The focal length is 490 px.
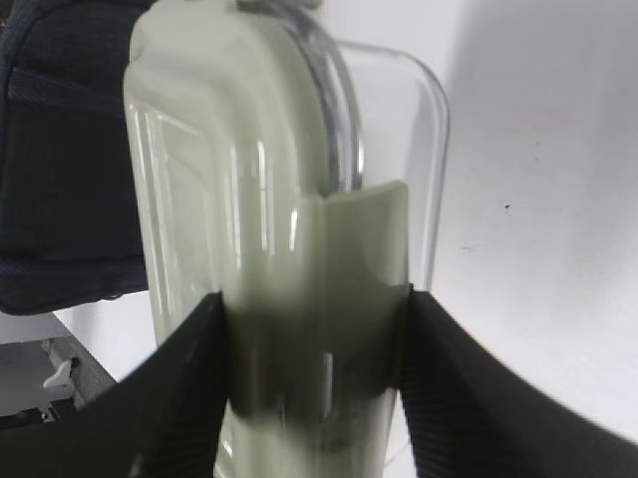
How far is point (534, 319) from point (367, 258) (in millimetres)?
182

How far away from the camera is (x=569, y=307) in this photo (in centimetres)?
23.2

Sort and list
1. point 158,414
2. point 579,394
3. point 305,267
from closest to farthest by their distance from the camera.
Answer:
point 158,414, point 305,267, point 579,394

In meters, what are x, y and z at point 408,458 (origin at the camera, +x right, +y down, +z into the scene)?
(0.051, 0.140, 0.291)

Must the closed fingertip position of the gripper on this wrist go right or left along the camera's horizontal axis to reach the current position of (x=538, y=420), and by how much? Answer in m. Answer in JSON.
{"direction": "right", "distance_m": 0.031}

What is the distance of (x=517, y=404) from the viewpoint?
7.2 centimetres

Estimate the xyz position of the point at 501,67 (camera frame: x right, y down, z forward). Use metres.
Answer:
(0.095, -0.081, 0.260)

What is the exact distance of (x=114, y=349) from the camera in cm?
59.4

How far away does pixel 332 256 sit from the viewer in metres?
0.091

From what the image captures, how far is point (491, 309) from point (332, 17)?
0.229 meters

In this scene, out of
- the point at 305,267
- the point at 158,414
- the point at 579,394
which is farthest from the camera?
the point at 579,394

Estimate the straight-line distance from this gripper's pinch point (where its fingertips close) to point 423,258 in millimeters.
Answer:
179

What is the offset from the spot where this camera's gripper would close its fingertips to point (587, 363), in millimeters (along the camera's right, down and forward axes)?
(123, 40, 105)

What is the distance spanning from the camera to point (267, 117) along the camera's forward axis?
9.1 centimetres

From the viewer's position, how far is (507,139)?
256 millimetres

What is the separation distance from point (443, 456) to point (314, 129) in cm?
6.0

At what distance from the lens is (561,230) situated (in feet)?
0.774

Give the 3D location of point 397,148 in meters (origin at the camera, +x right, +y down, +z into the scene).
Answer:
(0.047, -0.045, 0.301)

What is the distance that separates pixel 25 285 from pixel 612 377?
0.323m

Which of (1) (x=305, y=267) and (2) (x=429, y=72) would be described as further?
(2) (x=429, y=72)

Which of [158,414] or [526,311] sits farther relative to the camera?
[526,311]

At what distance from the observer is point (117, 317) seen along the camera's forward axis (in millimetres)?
594

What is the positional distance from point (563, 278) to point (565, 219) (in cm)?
2.8

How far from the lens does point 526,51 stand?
0.251 meters

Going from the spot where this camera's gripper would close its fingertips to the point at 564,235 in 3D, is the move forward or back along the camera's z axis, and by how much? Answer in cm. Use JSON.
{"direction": "forward", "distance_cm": 11.4}
